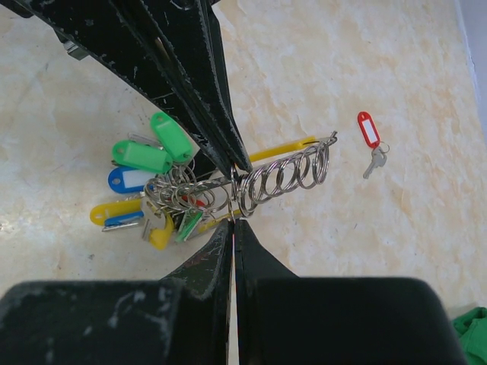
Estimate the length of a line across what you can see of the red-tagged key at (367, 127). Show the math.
Real size ≈ 4.7 cm
Edges: (361, 112), (375, 146)
Apparent size = √((375 − 361)² + (146 − 112)²) = 37 px
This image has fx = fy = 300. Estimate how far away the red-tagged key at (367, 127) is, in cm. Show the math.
Depth = focal length × real size / apparent size = 300 × 4.7 / 37 = 38.1 cm
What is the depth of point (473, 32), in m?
0.52
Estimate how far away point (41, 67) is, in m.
0.23
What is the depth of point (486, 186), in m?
0.49
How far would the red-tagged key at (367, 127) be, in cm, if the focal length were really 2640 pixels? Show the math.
Depth = focal length × real size / apparent size = 2640 × 4.7 / 37 = 335.4 cm
